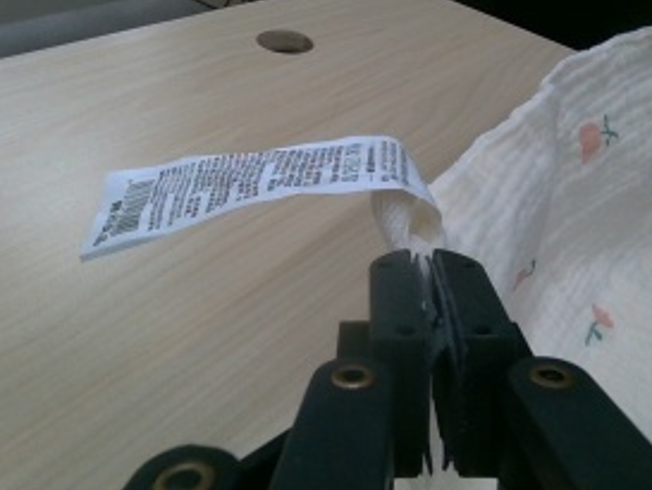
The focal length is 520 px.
<question>The spot at (323, 278) — depth? I need it in millimeters. Number only.</question>
<answer>261</answer>
<question>Distance of the spot at (77, 96) from the lens? I need it in millimeters. Number only.</question>
<answer>361</answer>
<question>Depth reading at the spot at (347, 266)? I need it in millimeters. Number only.</question>
<answer>269</answer>
<question>Would you say the spot at (502, 374) is behind the spot at (5, 352), depth-wise, from the camera's view? Write 1 for yes and 0 for no.</question>
<answer>0</answer>
<question>how far is it the spot at (5, 352) to the spot at (187, 438)
I need it in millimeters. Number only.</question>
<answer>84</answer>
